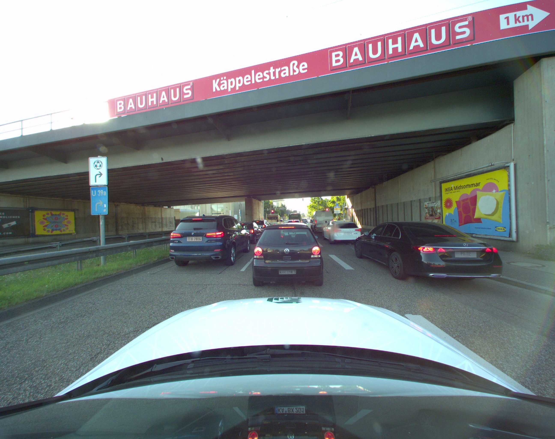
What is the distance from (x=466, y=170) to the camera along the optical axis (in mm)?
8604

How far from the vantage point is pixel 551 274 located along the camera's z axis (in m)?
4.76

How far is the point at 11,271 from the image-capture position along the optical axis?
153 inches

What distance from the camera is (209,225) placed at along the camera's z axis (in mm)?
6582

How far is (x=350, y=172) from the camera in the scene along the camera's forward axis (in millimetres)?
16475

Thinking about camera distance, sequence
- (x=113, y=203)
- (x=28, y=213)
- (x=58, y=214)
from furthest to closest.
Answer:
(x=113, y=203), (x=58, y=214), (x=28, y=213)

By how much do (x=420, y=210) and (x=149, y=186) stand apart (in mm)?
22384

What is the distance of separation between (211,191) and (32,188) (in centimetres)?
1481

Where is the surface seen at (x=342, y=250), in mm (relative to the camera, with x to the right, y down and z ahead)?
(2999, 1576, 10229)

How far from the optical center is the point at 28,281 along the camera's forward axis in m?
4.86

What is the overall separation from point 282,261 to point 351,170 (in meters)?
13.9

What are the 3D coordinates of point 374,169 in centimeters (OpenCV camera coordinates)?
(706, -365, 1570)

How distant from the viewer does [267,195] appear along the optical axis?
3159 cm

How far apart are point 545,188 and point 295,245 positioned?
8.30 metres

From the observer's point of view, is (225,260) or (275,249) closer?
(275,249)

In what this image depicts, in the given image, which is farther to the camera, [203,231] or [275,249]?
[203,231]

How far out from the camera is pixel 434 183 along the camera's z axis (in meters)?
11.9

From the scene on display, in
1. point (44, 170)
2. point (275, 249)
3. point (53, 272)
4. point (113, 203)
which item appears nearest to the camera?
point (275, 249)

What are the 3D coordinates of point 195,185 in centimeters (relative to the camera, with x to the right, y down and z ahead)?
(-823, -307, 1998)

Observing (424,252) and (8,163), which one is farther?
(8,163)

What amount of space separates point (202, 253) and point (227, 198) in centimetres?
2796

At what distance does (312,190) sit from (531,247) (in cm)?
2318

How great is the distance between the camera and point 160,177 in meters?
15.9
